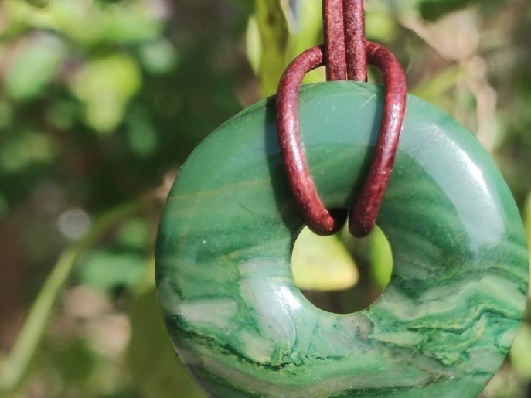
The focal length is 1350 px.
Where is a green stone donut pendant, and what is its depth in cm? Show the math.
Pixel: (313, 343)
Edge pixels: (157, 265), (524, 287)
Size in pixels = √((524 - 157)² + (287 - 265)²) = 368 px
Real size ≈ 4.1 cm
Depth = focal length · real size / size in pixels = 1350 · 4.1 / 368 = 15.0 cm
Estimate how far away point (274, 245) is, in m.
0.153
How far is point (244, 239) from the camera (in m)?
0.152
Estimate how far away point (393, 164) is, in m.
0.153
